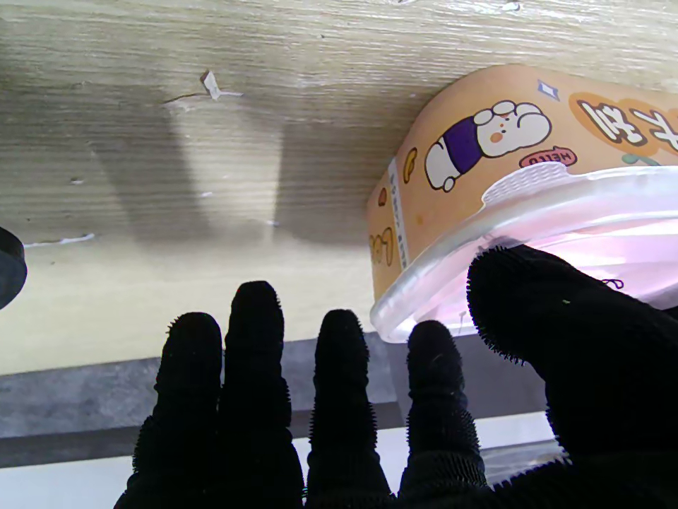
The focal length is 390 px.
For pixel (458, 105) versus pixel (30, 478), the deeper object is pixel (30, 478).
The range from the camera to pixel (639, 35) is 11.3 cm.
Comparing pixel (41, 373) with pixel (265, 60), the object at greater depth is pixel (41, 373).
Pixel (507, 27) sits 10.6 cm from the camera.
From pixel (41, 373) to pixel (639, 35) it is 47.1 cm.
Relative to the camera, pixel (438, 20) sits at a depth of 10.1 cm.
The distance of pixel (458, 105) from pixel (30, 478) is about 41.5 cm.
